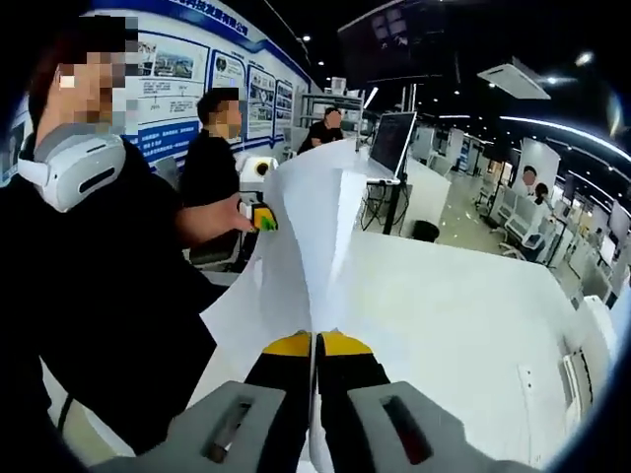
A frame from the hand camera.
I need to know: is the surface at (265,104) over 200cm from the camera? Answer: Yes
